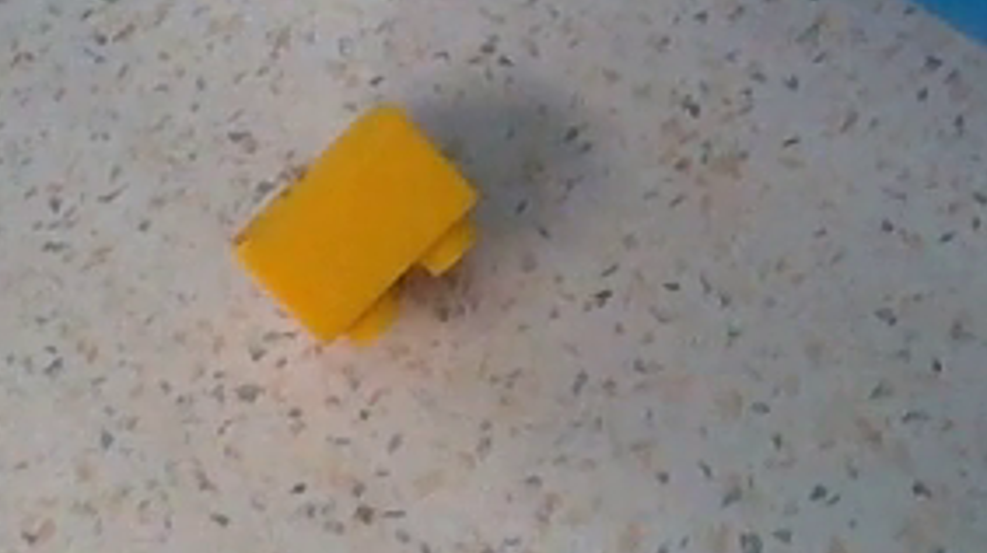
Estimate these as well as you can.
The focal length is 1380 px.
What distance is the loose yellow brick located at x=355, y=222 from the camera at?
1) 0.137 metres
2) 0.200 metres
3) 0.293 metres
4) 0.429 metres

2)

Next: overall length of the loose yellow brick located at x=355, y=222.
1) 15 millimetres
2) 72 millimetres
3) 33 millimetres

3)

